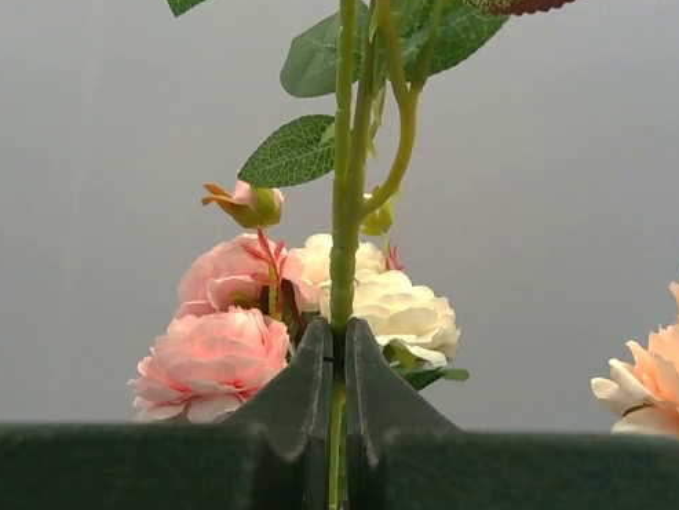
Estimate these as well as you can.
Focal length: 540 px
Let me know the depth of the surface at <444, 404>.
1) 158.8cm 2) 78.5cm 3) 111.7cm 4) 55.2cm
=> 4) 55.2cm
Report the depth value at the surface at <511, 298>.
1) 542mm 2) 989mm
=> 1) 542mm
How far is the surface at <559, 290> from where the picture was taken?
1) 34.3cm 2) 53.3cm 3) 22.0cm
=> 2) 53.3cm
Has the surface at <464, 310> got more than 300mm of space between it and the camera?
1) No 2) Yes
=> 2) Yes
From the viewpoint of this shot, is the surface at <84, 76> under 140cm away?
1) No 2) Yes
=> 2) Yes
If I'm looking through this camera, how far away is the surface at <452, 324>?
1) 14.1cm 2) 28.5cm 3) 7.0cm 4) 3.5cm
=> 2) 28.5cm
